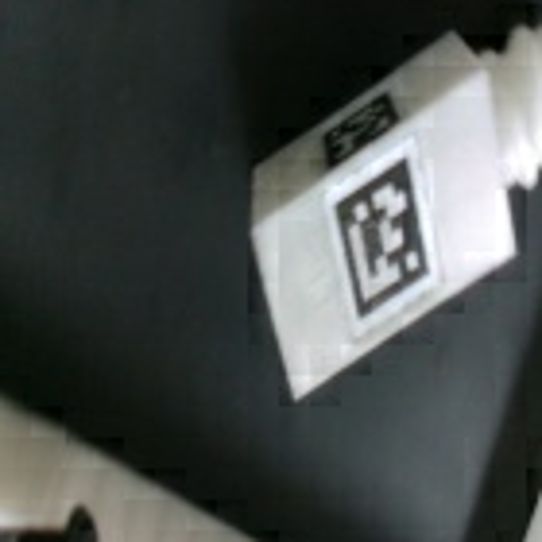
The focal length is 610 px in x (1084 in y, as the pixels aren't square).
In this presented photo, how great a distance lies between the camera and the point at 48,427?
20.2cm

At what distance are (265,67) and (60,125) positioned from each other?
0.06 m

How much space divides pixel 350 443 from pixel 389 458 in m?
0.01

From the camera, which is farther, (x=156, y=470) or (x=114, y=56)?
(x=156, y=470)

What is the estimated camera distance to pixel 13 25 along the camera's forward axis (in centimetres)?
17.7

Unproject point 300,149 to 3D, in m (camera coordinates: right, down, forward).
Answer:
(0.008, -0.020, 0.177)

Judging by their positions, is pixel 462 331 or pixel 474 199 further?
pixel 462 331

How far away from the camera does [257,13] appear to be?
17.5 cm

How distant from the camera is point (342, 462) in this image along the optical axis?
0.668ft

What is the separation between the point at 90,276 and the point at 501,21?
0.13 meters

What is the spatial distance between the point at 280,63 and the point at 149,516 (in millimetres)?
91

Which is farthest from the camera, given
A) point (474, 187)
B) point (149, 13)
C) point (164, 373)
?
point (164, 373)

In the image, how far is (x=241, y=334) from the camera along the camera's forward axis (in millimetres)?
196

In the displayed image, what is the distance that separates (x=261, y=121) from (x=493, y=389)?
3.57 inches

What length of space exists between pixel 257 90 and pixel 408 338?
6.5cm

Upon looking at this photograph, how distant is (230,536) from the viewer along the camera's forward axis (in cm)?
20.9

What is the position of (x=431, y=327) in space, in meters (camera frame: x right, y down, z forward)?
(0.051, 0.010, 0.192)

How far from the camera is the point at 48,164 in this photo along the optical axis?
7.29 inches

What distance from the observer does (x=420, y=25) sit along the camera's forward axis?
0.575ft

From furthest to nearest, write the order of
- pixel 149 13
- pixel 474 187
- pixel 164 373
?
1. pixel 164 373
2. pixel 149 13
3. pixel 474 187

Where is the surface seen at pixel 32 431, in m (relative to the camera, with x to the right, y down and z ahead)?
(-0.074, 0.028, 0.198)

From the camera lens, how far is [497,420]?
20.0cm
